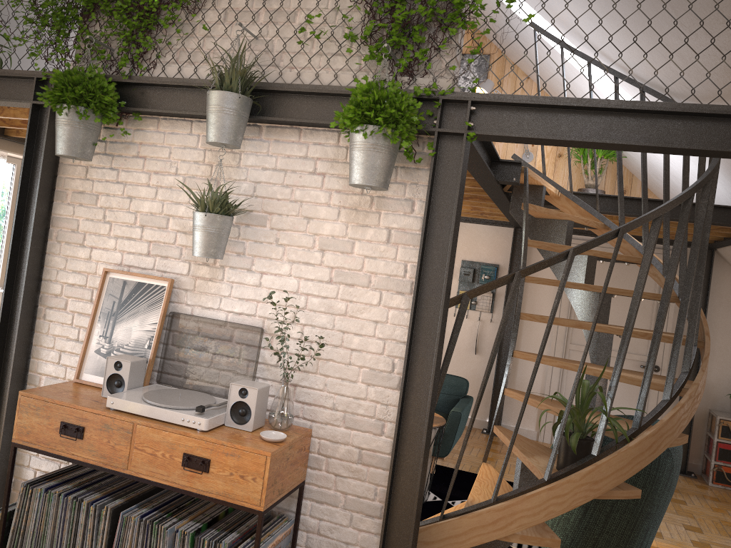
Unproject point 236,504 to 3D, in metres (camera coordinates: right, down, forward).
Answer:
(-0.51, 1.02, 2.50)

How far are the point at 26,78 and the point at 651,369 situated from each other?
11.7ft

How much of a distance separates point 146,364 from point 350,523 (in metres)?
1.22

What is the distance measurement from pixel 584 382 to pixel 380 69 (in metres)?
1.79

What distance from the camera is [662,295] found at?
9.94ft

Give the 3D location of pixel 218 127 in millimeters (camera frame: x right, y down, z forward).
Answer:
(-665, -541, 2854)

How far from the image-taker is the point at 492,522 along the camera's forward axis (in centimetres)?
277

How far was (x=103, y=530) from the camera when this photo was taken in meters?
2.70

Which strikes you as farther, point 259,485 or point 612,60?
point 612,60

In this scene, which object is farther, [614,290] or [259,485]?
[614,290]

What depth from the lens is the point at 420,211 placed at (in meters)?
2.82

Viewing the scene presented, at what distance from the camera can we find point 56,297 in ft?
11.1

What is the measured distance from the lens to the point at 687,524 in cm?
507

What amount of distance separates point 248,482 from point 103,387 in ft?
3.03

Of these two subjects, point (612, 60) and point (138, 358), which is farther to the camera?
point (612, 60)

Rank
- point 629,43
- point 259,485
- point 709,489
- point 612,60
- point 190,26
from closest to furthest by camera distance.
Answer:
point 259,485
point 190,26
point 629,43
point 612,60
point 709,489

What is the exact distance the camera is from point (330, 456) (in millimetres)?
2879

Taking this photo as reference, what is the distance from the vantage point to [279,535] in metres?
2.71

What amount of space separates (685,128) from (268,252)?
1.87 meters

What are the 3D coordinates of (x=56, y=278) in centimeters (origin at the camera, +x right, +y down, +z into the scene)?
(-166, 17, 339)

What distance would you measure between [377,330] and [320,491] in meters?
0.78

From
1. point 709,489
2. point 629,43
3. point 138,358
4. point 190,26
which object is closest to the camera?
point 138,358

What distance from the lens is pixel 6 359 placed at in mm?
3410
